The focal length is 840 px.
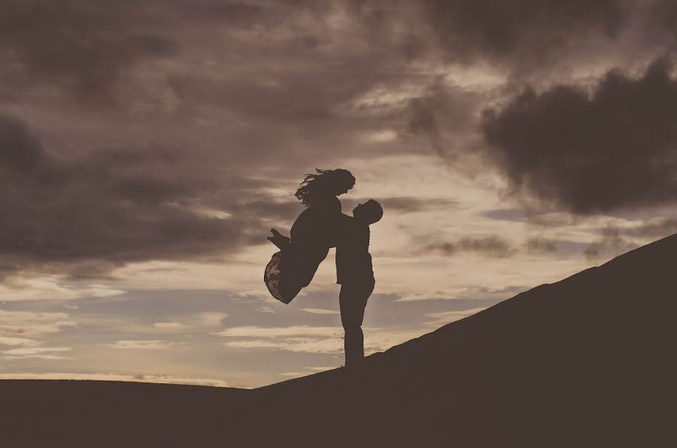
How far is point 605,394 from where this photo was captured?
1065 cm

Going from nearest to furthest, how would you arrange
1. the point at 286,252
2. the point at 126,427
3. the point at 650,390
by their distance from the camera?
the point at 650,390, the point at 126,427, the point at 286,252

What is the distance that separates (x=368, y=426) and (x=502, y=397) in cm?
180

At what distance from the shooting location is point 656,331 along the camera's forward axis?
38.1 feet

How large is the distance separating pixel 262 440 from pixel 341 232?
5846 mm

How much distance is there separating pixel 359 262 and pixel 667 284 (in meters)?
5.72

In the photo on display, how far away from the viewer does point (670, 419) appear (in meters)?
9.83

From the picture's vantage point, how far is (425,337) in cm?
1432

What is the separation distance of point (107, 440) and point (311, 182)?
22.5 feet

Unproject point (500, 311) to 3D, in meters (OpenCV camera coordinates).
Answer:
(2.70, 1.46, 14.05)

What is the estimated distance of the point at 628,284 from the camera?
42.7 feet

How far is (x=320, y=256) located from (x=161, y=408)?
490 centimetres

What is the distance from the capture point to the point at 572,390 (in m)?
10.9

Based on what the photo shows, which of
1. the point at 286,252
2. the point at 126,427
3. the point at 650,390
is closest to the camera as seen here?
the point at 650,390

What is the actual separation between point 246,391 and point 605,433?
22.0 feet

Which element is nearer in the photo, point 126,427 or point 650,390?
point 650,390

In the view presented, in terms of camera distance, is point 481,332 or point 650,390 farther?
point 481,332

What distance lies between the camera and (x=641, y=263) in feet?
44.4

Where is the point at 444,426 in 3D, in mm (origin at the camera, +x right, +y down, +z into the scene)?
(1341, 2555, 10625)

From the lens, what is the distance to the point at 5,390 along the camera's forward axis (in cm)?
1528

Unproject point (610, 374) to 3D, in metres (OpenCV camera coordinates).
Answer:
(3.55, 1.97, 11.02)

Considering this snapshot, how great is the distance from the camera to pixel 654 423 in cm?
983
